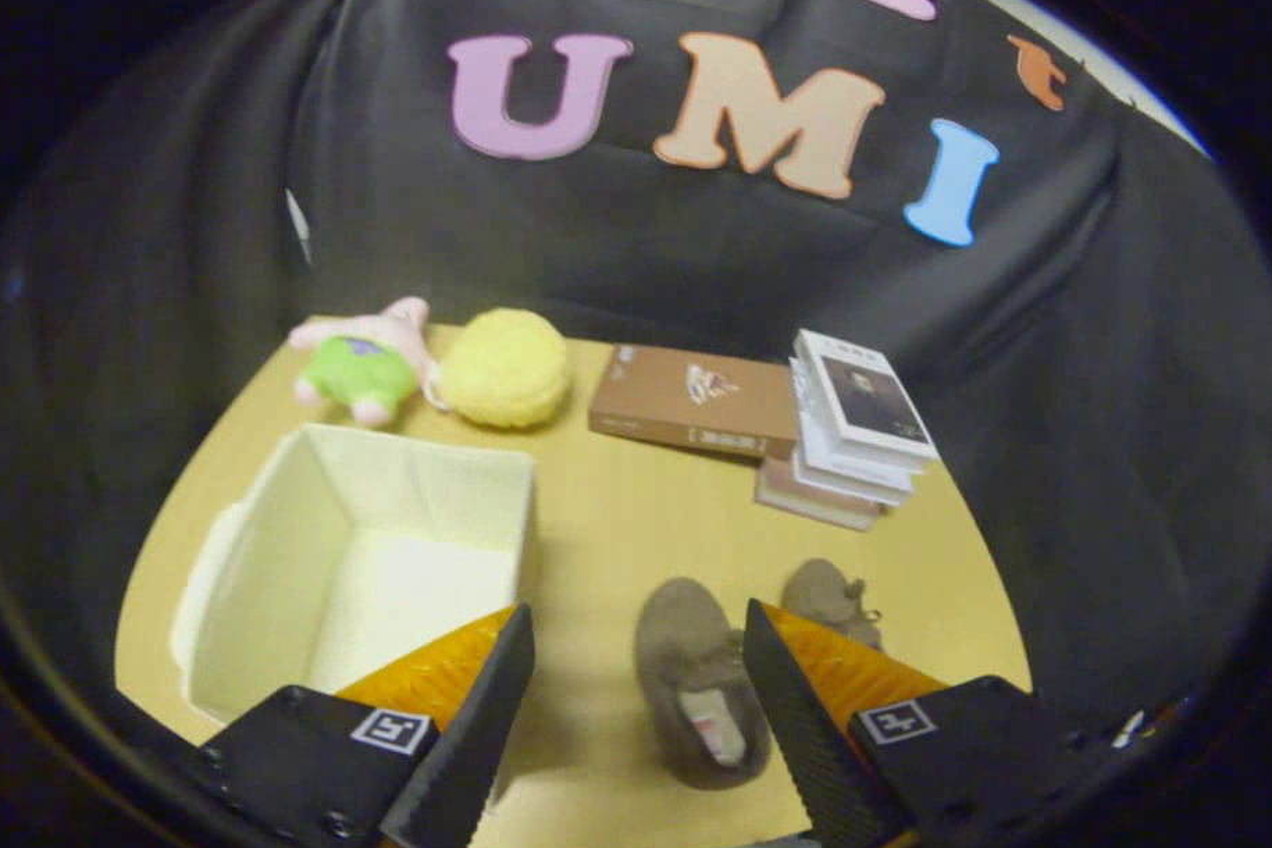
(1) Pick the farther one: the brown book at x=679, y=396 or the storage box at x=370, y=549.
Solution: Farther: the brown book
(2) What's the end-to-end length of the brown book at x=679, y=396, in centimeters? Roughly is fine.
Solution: Approximately 27 centimeters.
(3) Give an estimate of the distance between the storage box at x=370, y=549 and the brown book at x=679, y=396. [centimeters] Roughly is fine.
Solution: roughly 43 centimeters
